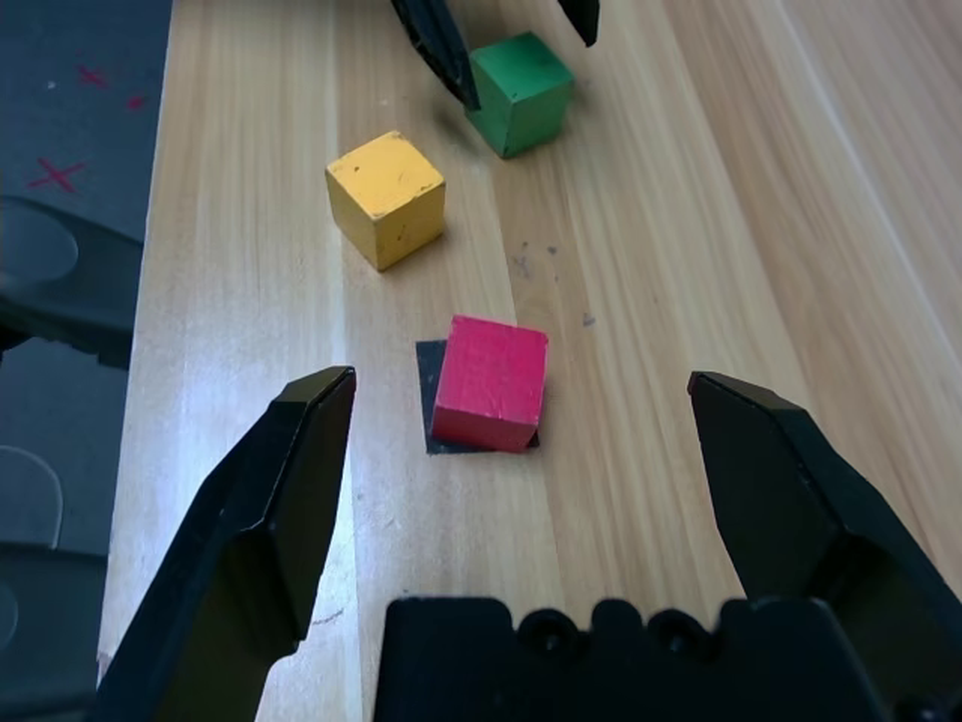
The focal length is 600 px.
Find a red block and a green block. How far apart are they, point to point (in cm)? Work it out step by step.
Red block: pixel (496, 361), depth ≈ 24.2 cm
Green block: pixel (522, 81), depth ≈ 30.3 cm
Difference across the image ≈ 14.4 cm
Depth difference = 30.3 − 24.2 = 6.1 cm
Straight-line distance = √(difference across the image² + depth difference²) = √(14.4² + 6.1²) = 15.6 cm
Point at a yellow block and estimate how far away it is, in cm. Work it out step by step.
Position in the image: (385, 188)
Edges: (358, 148), (418, 247)
Span in the image = √((418 − 358)² + (247 − 148)²) = 116 px
True span ≈ 5.4 cm
Distance = focal length × true span / span in the image = 600 × 5.4 / 116 = 27.9 cm
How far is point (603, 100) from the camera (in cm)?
36.5
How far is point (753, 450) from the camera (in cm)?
10.1
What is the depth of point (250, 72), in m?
0.342
